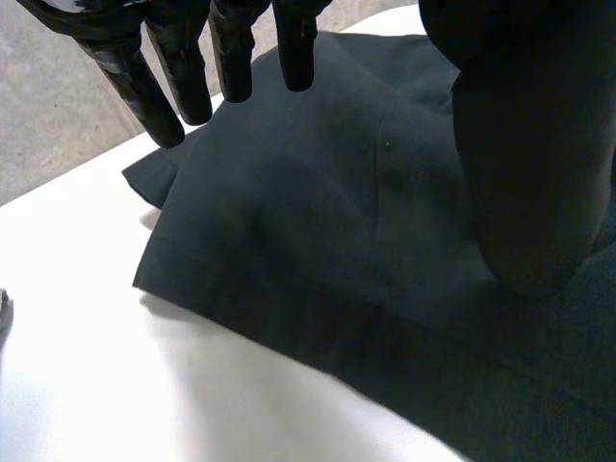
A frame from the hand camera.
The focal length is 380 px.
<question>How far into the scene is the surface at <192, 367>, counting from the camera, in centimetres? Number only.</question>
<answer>18.4</answer>
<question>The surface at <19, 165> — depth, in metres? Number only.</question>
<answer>0.529</answer>
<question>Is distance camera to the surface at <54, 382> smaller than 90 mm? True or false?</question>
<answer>false</answer>
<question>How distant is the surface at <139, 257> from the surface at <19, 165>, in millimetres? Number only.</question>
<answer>388</answer>
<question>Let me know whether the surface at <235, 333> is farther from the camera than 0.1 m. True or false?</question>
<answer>true</answer>
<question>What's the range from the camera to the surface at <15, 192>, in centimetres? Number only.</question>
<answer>53.3</answer>
